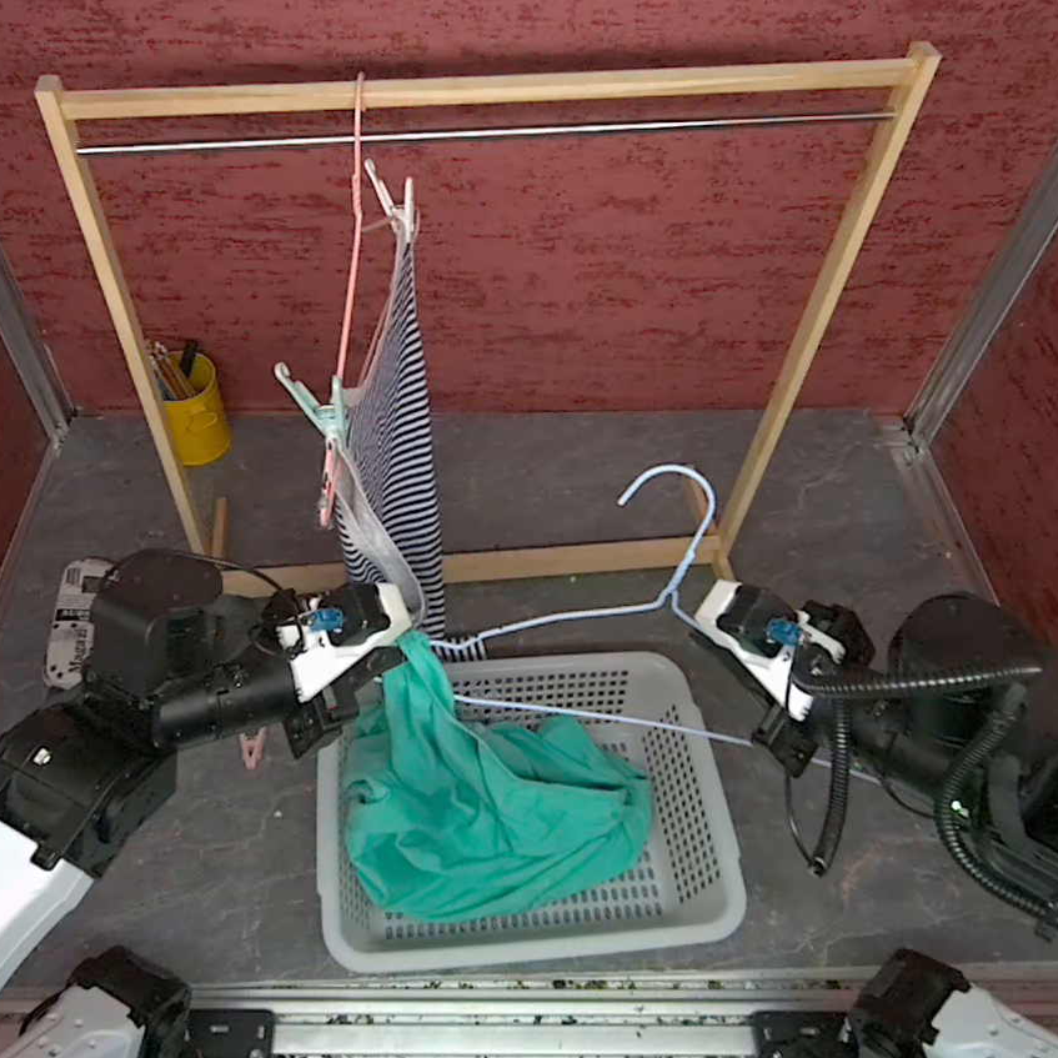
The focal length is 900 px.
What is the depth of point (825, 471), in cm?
118.2
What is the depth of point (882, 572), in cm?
109.2
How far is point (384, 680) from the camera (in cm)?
66.2
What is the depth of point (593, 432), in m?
1.233
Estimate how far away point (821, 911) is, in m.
0.836
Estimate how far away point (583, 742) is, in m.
0.880
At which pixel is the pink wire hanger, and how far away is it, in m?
(326, 509), 0.592 m
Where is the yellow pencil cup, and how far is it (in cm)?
(201, 436), 112.3 cm
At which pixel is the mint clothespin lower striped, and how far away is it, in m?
(331, 419), 0.607 m
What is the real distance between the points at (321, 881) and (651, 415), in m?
0.752
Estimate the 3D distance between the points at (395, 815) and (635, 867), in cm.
25.7
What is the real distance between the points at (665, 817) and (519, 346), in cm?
60.0
